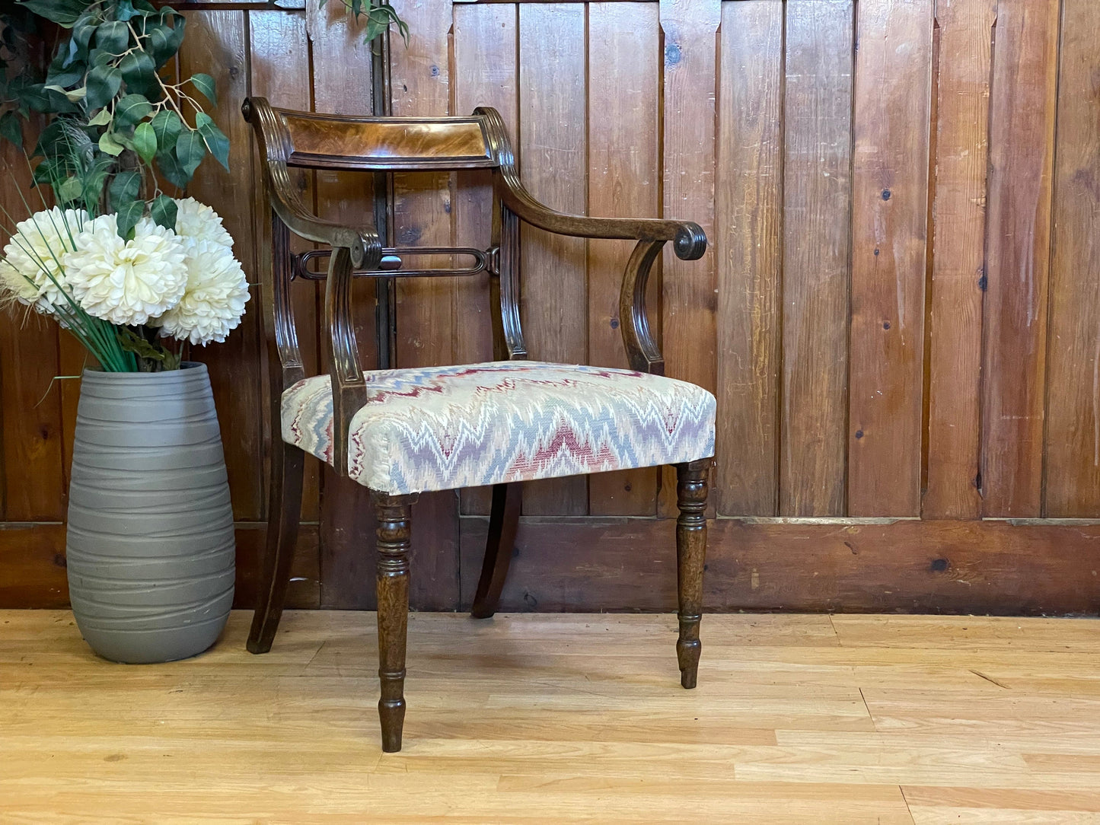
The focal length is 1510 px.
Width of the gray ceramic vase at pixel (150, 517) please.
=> Roughly 0.8 feet.
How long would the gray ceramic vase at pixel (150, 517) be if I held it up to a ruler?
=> Roughly 1.5 feet.
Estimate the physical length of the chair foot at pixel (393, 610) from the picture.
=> Roughly 1.1 feet.
